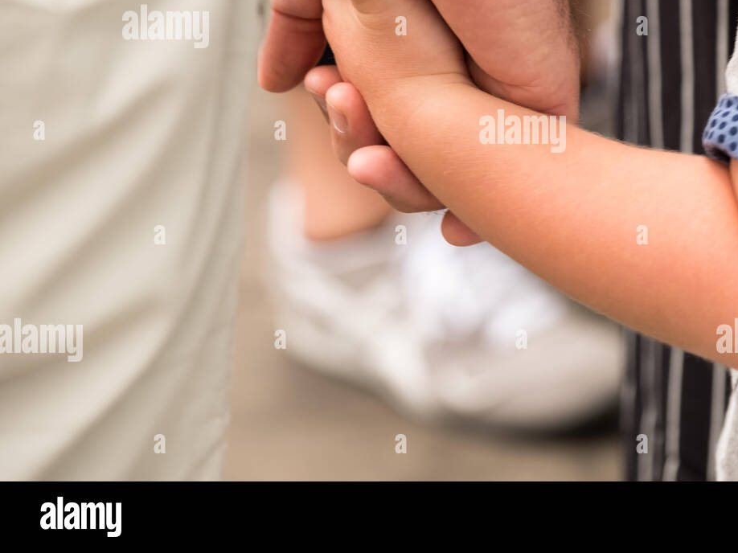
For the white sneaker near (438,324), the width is 11.1 centimeters.
